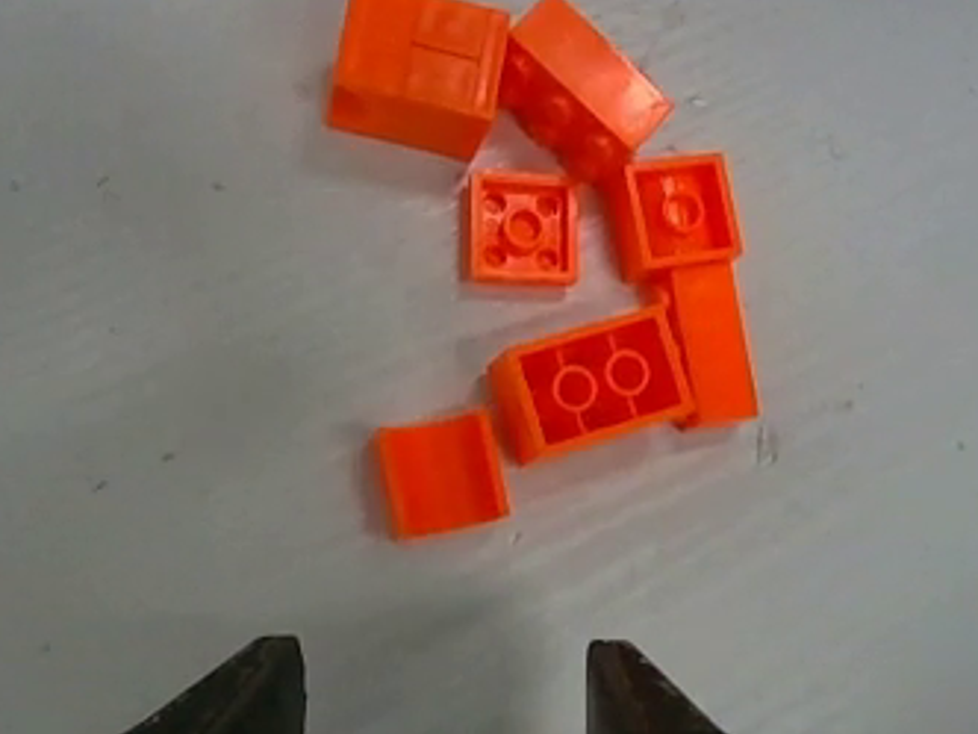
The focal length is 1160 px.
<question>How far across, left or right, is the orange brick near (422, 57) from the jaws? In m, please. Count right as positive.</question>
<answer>-0.005</answer>
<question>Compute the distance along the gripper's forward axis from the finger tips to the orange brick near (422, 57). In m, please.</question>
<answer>0.067</answer>
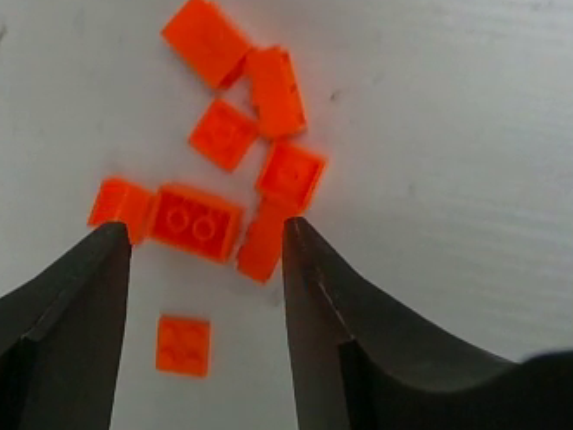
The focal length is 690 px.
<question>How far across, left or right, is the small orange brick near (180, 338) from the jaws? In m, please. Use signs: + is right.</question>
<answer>-0.009</answer>
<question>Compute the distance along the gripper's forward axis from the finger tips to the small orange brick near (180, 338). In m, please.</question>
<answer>0.008</answer>
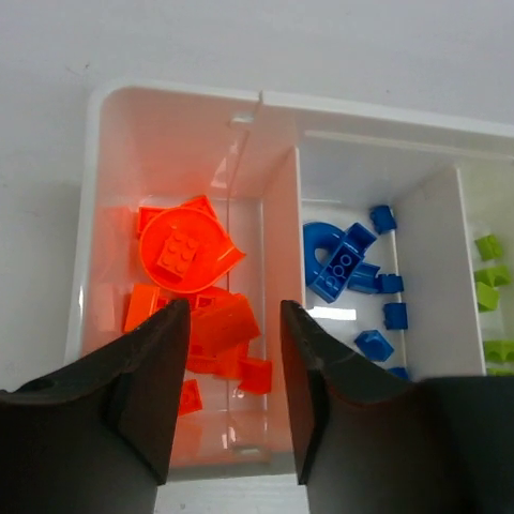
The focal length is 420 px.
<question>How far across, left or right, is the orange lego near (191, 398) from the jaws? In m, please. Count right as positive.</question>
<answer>-0.028</answer>
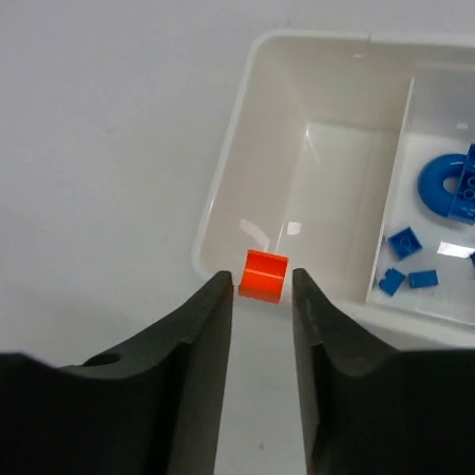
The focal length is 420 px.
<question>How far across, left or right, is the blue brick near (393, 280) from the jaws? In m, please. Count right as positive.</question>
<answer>+0.079</answer>
